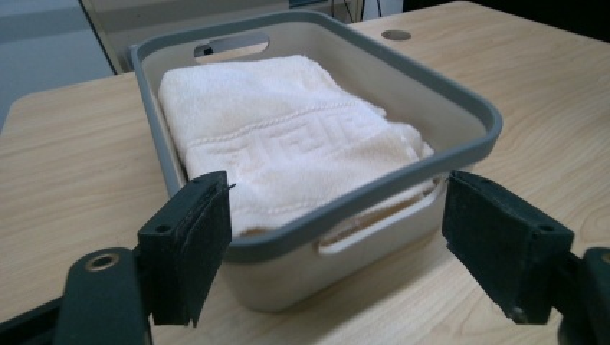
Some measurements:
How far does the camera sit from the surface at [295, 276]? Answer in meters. The surface at [295, 276] sits about 0.172 m away.
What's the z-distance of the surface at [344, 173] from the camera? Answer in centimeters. 20.4 cm, roughly.
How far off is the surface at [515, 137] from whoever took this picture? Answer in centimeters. Looks like 31.3 cm.
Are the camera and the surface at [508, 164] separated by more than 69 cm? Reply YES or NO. NO
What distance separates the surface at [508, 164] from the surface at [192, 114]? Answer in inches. Somewhere around 10.9 in.
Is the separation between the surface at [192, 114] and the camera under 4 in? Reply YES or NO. NO
